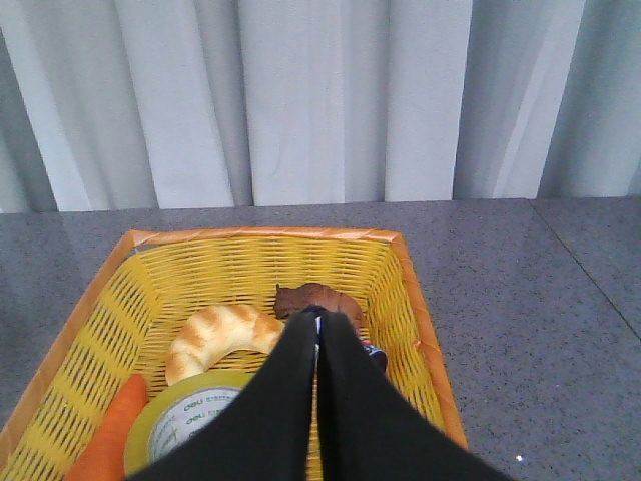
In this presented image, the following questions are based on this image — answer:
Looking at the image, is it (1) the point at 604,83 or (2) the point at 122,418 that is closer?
(2) the point at 122,418

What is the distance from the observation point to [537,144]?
2.153 feet

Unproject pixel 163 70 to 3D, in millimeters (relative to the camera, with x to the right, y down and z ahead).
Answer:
(-178, -183, 575)

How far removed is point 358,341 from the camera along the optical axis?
0.318ft

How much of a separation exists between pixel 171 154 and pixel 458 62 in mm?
370

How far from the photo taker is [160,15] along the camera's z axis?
0.54 metres

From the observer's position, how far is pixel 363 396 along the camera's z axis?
0.08m

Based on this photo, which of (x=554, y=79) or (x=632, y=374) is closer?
(x=632, y=374)

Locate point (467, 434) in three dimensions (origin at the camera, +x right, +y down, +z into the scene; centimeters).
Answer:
(11.8, 16.2, 39.2)

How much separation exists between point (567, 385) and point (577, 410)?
0.084 ft

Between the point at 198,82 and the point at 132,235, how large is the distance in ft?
0.65

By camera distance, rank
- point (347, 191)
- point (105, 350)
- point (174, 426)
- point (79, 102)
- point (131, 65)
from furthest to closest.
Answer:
point (347, 191) → point (79, 102) → point (131, 65) → point (105, 350) → point (174, 426)

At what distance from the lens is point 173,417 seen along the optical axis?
343 mm

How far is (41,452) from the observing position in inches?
12.74

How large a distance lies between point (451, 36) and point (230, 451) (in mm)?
582

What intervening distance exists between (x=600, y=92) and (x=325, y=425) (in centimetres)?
69.2

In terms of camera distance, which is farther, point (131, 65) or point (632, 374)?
point (131, 65)

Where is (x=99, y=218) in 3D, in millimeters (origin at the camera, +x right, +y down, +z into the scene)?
(-286, -13, 652)

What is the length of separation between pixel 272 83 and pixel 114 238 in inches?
10.75

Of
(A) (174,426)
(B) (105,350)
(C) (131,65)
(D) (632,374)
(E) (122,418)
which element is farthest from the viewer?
(C) (131,65)

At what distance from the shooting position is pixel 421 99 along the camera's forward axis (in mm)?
607

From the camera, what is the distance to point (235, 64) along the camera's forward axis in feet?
1.98

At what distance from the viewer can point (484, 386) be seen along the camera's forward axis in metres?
0.43
